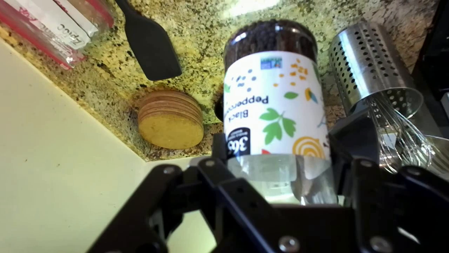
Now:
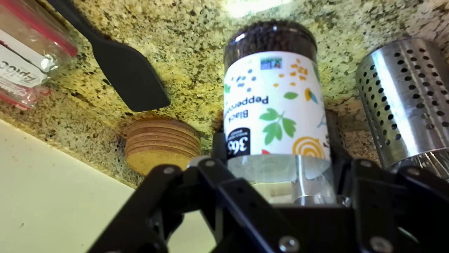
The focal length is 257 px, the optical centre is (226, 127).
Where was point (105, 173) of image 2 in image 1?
[119, 138]
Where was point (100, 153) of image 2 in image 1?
[116, 119]
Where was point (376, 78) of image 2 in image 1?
[342, 50]
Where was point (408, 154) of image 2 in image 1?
[361, 97]
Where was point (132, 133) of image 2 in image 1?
[145, 102]
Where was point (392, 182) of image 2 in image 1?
on the gripper
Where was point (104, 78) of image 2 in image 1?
[128, 50]
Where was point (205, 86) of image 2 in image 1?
[211, 60]
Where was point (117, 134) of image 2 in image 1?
[129, 106]
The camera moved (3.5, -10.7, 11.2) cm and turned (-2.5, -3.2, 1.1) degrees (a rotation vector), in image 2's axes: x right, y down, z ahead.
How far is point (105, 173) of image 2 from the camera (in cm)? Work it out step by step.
In image 1: (119, 138)
Lens distortion: small
Without the rotation = (119, 138) rotated by (2.5, 3.2, -1.1) degrees = (136, 129)
Parallax in y = 129 - 173 = -44 px
Pixels from centre = 129 - 127 = 2 px
Depth = (focal length * move down - pixels from centre * move ahead) / parallax = (257 * (-10.7) - 2 * 11.2) / (-44) = (-2749.9 - 22.4) / (-44) = -2772.3 / (-44) = 63.0 cm
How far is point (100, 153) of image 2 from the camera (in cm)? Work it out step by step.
In image 1: (116, 119)
Lens distortion: small
Without the rotation = (116, 119) rotated by (2.5, 3.2, -1.1) degrees = (132, 110)
Parallax in y = 110 - 153 = -43 px
Pixels from centre = 110 - 127 = -17 px
Depth = (focal length * move down - pixels from centre * move ahead) / parallax = (257 * (-10.7) - (-17) * 11.2) / (-43) = (-2749.9 - (-190.4)) / (-43) = -2559.5 / (-43) = 59.5 cm
